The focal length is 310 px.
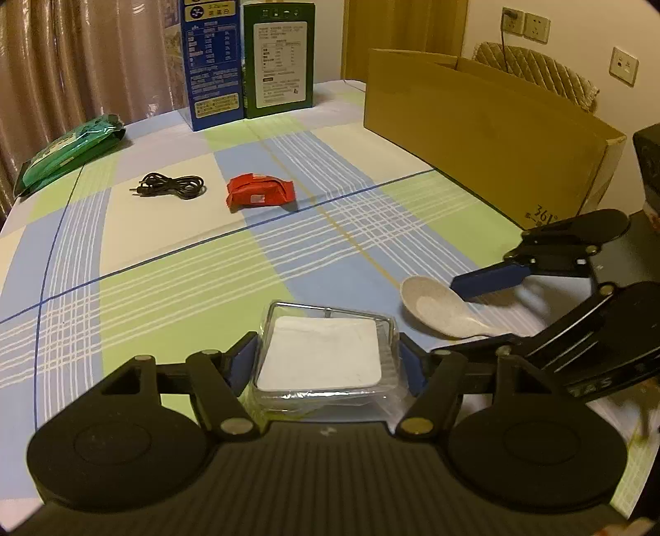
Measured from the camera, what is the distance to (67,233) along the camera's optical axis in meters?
0.254

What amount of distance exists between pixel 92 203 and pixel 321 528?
0.407 m

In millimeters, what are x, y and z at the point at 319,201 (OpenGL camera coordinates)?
(-9, 62, -300)

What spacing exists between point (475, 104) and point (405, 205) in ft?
0.455

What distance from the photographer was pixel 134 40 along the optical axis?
2.766 feet

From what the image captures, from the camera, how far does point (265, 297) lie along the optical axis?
21.5cm

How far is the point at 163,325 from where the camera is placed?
0.628 ft

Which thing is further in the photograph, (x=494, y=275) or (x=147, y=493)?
(x=494, y=275)

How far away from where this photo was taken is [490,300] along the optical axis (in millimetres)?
214

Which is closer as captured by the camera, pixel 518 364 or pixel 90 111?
pixel 518 364

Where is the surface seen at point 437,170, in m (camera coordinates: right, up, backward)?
(0.139, 0.120, -0.362)

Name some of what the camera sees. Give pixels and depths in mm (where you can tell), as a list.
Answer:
- spoon [433, 307]: 200 mm
- coiled black cable [171, 186]
- green carton [279, 58]: 417 mm
- blue carton [213, 62]: 373 mm
- red packet [260, 192]: 279 mm
- large cardboard box [487, 136]: 274 mm

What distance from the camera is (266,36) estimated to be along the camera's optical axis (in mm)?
379

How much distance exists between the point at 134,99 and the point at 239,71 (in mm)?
1028

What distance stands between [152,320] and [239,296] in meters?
0.069

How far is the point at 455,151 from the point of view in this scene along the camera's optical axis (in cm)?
32.1

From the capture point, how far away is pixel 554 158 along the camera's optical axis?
0.709ft

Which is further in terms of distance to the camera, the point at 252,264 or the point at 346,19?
the point at 346,19
